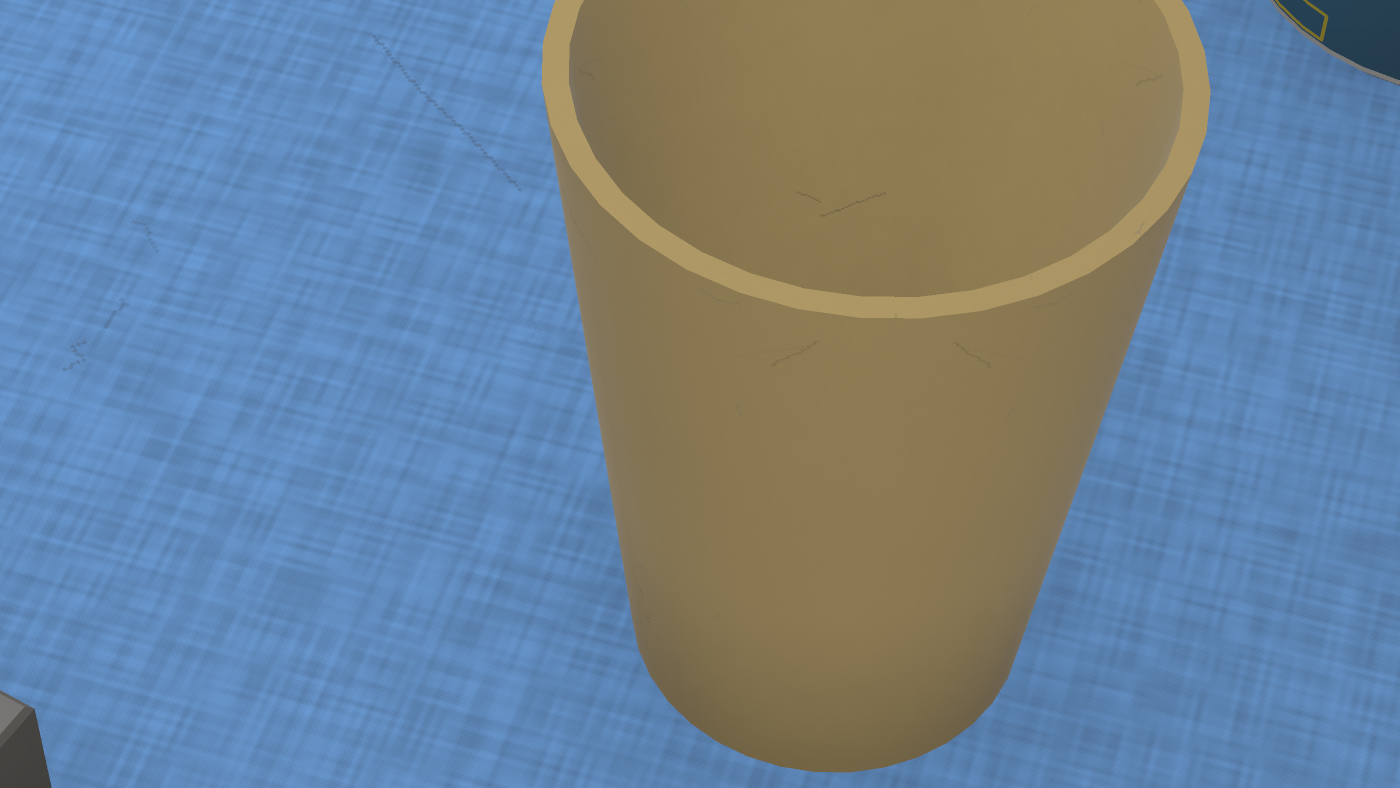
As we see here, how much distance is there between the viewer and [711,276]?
361 mm

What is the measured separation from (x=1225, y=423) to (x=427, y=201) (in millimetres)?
121

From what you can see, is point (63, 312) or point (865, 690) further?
point (63, 312)

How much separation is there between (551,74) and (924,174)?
0.233ft

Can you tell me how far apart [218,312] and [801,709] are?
11.4 cm

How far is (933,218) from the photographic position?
17.29 inches

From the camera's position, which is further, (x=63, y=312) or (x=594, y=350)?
(x=63, y=312)

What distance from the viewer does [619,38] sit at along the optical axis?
0.40 m

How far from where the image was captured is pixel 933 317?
1.177 feet

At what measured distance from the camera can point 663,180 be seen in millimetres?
423

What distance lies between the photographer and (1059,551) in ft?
1.53

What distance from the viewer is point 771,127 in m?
0.43

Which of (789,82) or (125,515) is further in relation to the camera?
(125,515)

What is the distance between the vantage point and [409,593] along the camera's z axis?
46.0 cm

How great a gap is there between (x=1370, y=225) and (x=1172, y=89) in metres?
0.13

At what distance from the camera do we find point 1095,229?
41.5cm

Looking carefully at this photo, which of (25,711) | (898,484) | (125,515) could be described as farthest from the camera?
(125,515)

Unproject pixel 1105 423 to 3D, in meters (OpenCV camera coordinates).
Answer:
(0.057, 0.004, 0.483)

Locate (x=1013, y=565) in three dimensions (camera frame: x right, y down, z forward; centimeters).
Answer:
(3.8, 2.1, 41.4)

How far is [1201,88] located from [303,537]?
14.8 cm

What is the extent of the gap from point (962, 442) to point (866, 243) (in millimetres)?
69

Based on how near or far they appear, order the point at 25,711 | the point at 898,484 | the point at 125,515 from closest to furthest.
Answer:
the point at 898,484, the point at 25,711, the point at 125,515

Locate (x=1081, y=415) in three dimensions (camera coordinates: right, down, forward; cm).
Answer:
(4.4, 0.2, 39.4)
